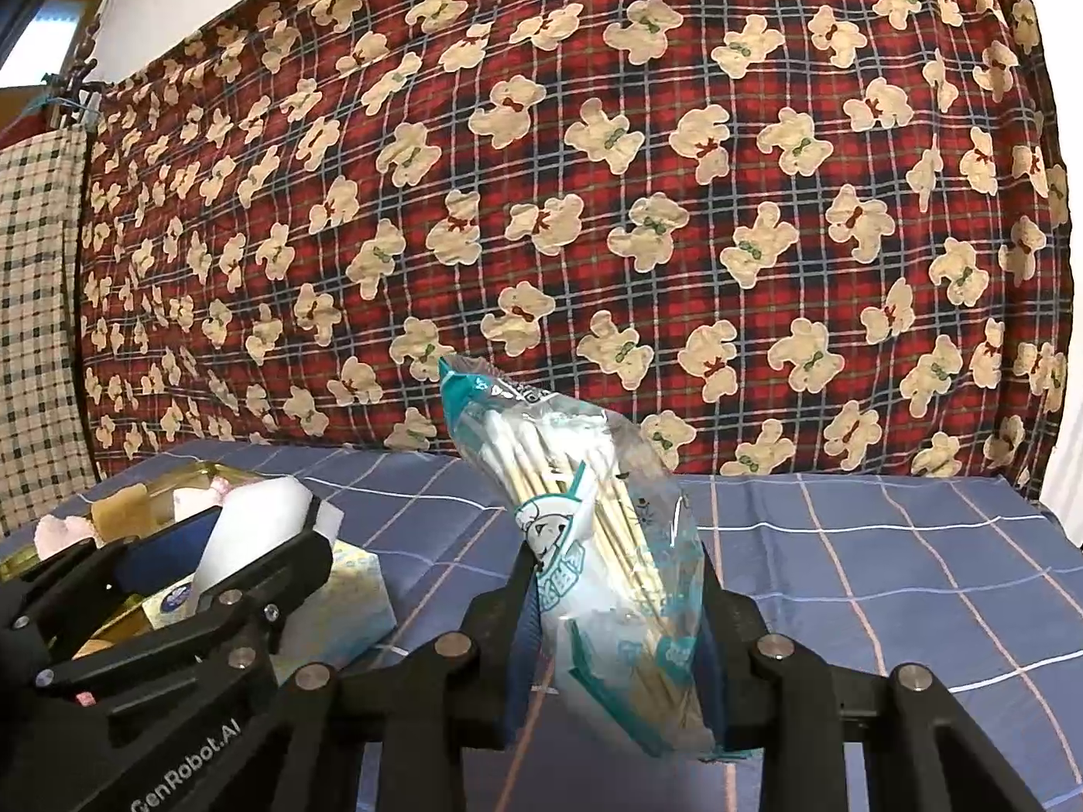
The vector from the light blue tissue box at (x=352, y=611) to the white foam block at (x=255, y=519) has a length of 11.4 centimeters.
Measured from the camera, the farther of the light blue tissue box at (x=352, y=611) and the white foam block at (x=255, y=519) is the light blue tissue box.
